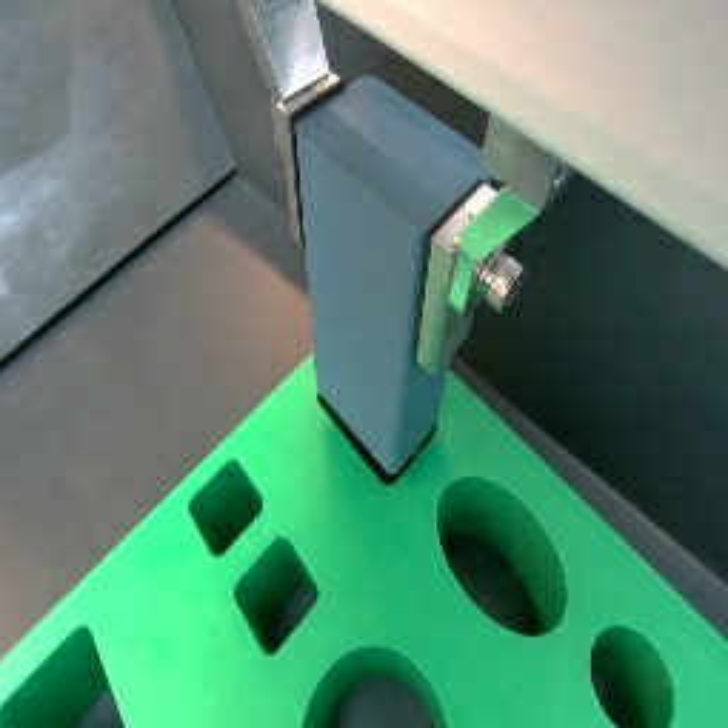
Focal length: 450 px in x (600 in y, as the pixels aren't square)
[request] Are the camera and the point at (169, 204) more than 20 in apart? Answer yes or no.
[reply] No
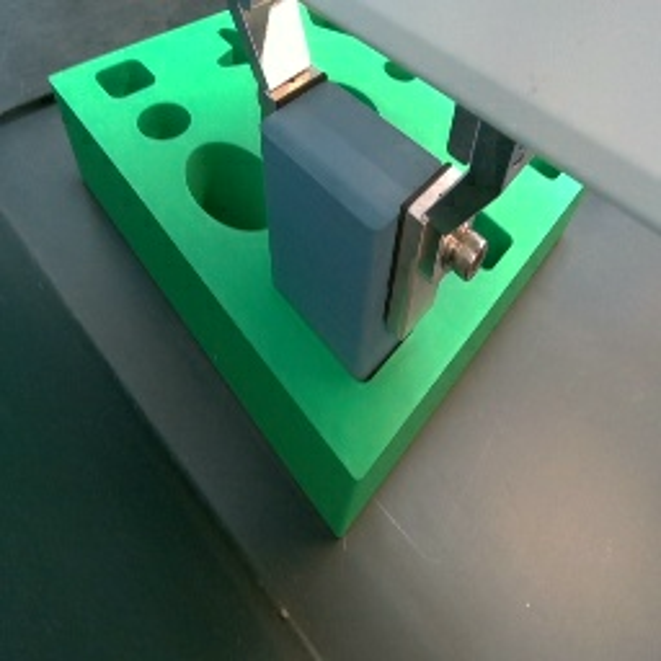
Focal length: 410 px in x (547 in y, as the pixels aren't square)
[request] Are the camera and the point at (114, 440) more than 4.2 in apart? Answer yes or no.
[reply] Yes
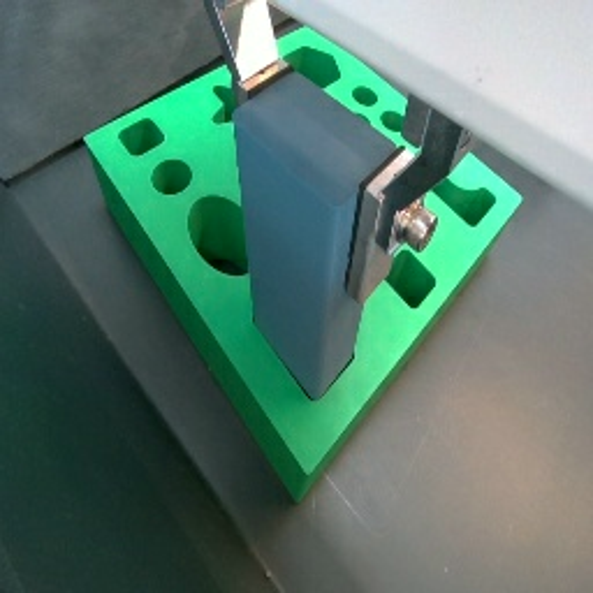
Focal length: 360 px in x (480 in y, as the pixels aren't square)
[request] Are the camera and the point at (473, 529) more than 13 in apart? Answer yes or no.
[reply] No
